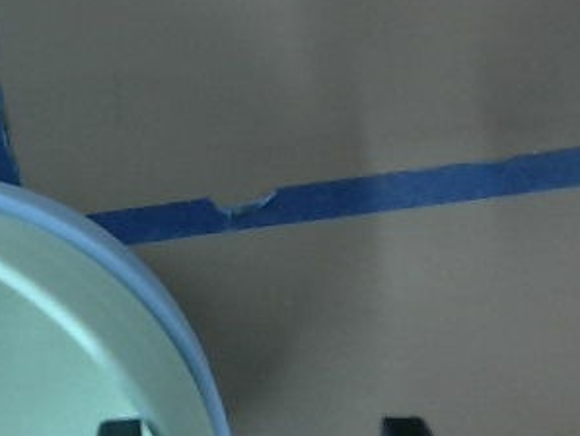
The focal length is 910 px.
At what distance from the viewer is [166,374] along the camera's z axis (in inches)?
7.13

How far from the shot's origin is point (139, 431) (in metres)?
0.154

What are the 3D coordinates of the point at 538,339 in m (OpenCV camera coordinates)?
(0.063, 0.031, 0.245)

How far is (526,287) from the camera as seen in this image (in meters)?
0.241

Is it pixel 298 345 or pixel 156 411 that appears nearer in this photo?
pixel 156 411

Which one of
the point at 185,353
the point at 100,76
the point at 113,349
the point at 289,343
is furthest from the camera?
the point at 289,343

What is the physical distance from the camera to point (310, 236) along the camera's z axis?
9.32 inches

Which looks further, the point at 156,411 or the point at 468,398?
the point at 468,398

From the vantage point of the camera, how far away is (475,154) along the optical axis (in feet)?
0.757

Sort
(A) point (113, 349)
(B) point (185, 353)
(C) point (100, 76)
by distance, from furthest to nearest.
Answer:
(C) point (100, 76) > (B) point (185, 353) > (A) point (113, 349)

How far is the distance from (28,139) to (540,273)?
0.136 metres

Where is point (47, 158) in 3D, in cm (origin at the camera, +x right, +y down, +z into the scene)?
(-6.3, -1.5, 23.1)

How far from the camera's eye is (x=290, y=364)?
247mm

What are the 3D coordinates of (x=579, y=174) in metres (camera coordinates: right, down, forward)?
(0.071, -0.011, 0.232)

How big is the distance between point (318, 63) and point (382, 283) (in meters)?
0.060

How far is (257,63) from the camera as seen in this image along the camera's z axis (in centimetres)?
22.4

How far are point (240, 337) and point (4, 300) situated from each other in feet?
0.206

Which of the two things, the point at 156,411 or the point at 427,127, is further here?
the point at 427,127

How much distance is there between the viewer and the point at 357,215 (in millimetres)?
235

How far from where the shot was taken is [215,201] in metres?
0.234

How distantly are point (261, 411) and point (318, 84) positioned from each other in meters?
0.090

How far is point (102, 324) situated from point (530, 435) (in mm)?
137

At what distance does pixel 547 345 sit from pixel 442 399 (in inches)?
1.20
